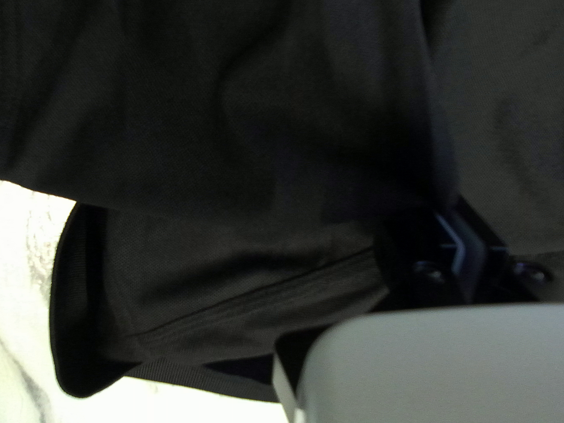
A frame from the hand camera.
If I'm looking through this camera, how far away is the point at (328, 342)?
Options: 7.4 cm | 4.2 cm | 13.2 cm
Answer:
7.4 cm
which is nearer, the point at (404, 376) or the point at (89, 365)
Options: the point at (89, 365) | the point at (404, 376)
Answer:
the point at (404, 376)
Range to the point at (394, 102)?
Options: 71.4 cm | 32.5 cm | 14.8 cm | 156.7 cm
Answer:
14.8 cm
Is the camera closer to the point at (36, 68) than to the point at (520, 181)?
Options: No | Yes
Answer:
Yes
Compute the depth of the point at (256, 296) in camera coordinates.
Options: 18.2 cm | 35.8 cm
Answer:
18.2 cm
